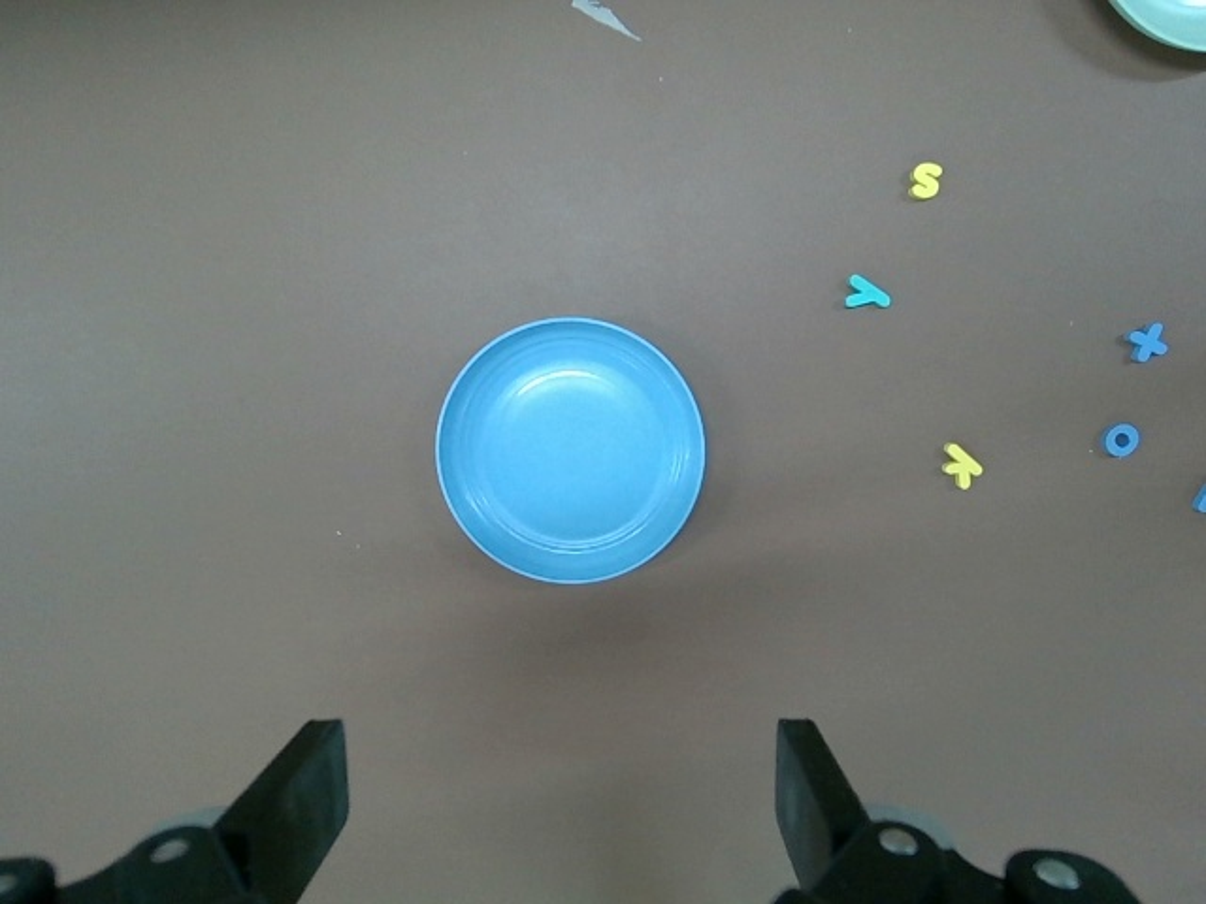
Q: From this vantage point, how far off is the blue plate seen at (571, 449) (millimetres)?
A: 552 millimetres from the camera.
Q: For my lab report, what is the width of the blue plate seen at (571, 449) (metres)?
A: I'd say 0.197 metres.
